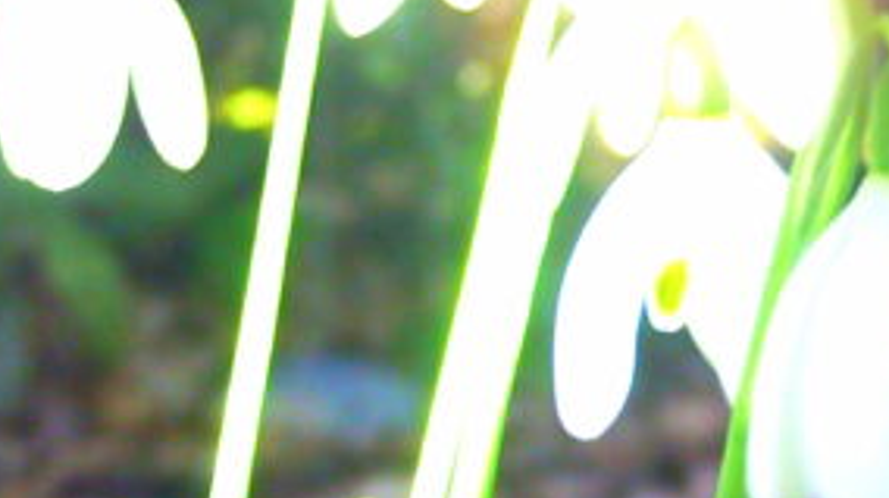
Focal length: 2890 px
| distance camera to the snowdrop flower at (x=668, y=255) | 19.2 cm. |
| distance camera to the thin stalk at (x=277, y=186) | 19.8 cm. |
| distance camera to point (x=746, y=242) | 19.2 cm. |
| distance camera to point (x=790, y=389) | 17.4 cm. |
